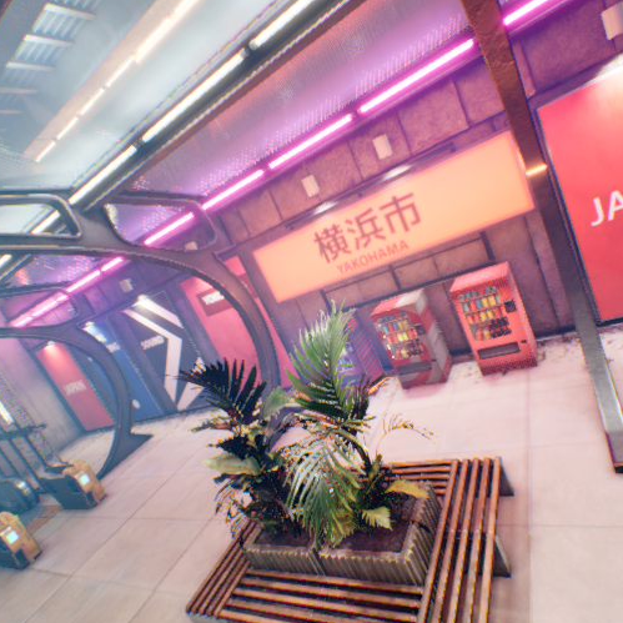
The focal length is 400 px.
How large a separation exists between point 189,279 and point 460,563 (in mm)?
10729

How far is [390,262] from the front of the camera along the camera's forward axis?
932 centimetres

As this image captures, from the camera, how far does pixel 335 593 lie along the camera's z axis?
4477mm

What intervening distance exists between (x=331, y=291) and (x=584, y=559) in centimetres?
757

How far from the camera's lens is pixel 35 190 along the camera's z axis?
7.02m

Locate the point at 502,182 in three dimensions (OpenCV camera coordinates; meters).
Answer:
(3.72, -2.49, 7.67)

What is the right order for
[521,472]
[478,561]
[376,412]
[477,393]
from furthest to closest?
[376,412]
[477,393]
[521,472]
[478,561]

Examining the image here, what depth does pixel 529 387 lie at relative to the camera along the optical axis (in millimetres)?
7390

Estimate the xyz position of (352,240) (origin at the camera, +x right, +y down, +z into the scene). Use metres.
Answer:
(1.00, -1.69, 9.53)

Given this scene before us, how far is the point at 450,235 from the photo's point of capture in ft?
27.8

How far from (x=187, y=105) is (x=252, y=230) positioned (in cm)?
547

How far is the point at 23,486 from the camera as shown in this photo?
1353 centimetres

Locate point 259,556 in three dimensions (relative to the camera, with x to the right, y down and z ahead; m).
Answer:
(-0.70, 3.32, 5.38)

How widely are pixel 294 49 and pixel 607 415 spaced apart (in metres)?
6.51

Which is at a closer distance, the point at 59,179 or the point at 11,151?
the point at 11,151

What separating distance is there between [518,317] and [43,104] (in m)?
22.4

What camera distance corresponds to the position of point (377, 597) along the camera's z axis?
4193mm

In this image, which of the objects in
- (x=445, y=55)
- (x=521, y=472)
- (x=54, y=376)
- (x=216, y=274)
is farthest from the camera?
(x=54, y=376)

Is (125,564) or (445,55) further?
(125,564)

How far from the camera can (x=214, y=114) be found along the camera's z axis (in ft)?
18.8

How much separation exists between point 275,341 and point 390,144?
632 cm

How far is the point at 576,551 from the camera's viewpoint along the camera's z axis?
429 cm

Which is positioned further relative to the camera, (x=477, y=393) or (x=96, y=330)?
(x=96, y=330)
